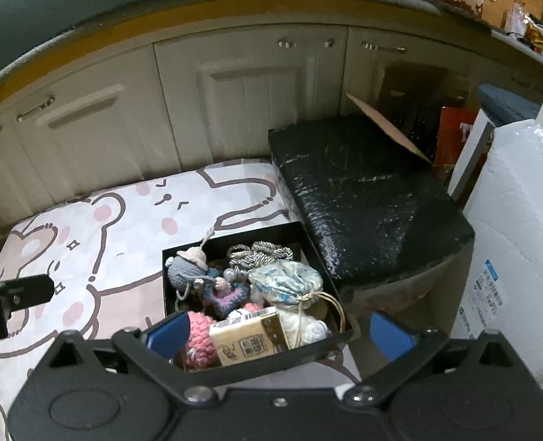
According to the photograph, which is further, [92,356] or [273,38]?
[273,38]

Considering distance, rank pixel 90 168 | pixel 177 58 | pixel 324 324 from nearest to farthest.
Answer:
pixel 324 324 < pixel 177 58 < pixel 90 168

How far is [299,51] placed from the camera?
0.458 metres

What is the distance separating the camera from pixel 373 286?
33.4 centimetres

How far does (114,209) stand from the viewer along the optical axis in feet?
1.717

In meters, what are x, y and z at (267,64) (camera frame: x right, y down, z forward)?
(-0.009, -0.294, 0.467)

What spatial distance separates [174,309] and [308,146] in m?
0.354

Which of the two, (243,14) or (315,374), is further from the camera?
(243,14)

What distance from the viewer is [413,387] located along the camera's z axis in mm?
50

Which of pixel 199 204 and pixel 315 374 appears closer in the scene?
pixel 315 374

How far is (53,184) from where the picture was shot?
0.516 m

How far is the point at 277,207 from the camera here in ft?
1.692

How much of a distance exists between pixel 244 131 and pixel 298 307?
402 millimetres

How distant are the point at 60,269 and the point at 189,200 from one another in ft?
0.978

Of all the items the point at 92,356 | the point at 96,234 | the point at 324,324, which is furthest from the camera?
the point at 96,234

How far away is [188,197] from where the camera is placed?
21.15 inches

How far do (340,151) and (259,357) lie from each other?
1.196ft

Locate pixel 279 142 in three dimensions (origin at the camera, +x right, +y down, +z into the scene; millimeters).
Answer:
(15, -148, 518)

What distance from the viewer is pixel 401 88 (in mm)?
536

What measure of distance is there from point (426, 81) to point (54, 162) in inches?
33.98

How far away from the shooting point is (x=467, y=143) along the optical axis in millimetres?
390

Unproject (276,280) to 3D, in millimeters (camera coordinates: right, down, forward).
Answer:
(5, 65, 301)

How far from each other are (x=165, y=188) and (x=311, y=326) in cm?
41.9
